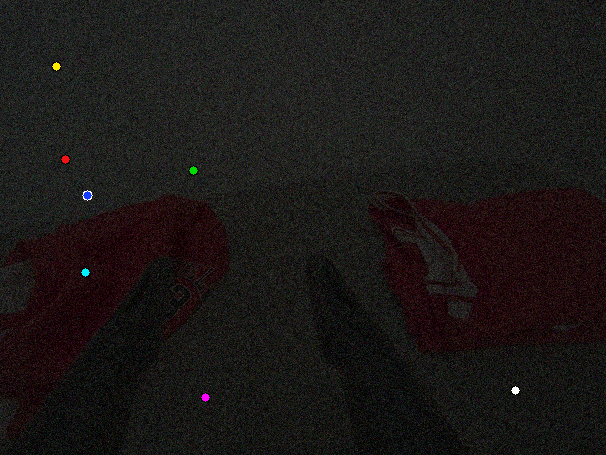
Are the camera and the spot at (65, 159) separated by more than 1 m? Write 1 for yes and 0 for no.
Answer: 0
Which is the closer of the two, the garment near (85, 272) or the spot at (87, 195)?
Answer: The garment near (85, 272) sits closer.
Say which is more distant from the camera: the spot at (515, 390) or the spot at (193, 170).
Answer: The spot at (193, 170) is farther.
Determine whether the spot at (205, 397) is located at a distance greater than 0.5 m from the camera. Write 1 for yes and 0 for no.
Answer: 0
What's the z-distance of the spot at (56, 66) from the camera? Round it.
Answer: Estimated at 0.53 m.
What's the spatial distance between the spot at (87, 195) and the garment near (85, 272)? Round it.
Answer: My estimate is 0.54 m.
